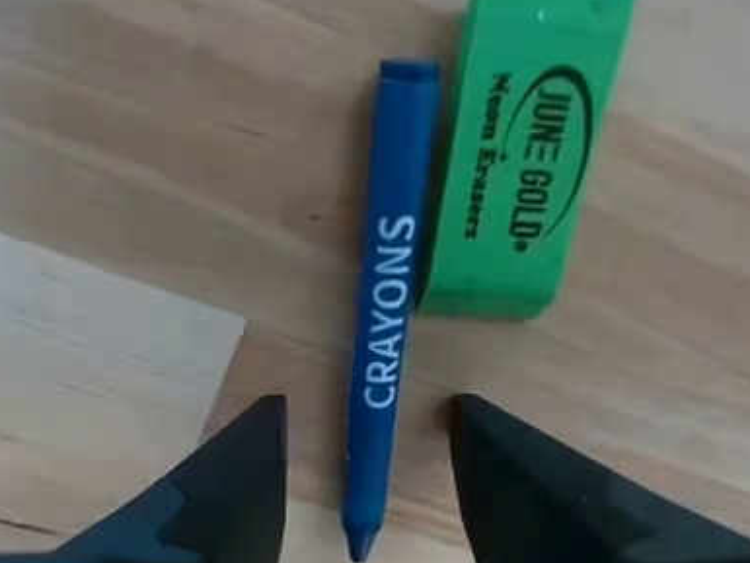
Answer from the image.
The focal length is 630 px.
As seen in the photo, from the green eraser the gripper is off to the left.
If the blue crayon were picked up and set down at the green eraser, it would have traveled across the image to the right.
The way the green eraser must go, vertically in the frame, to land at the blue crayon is down.
